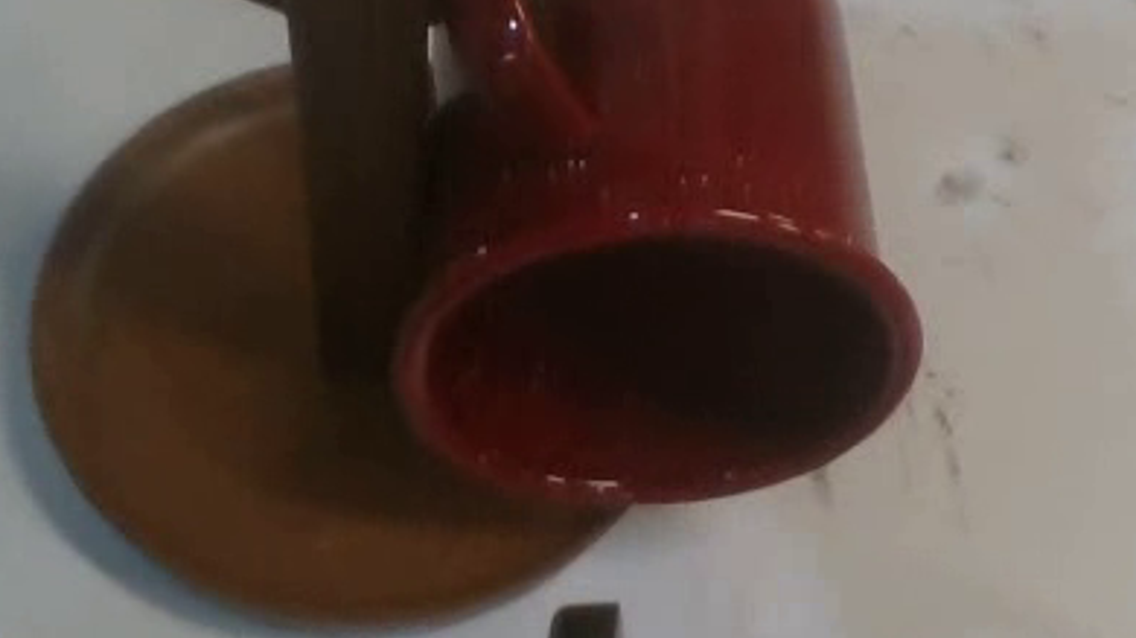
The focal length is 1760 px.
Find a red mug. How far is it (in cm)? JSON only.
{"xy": [662, 316], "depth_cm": 37.8}
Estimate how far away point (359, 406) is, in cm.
39.5
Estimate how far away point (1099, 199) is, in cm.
46.8
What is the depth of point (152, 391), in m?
0.385
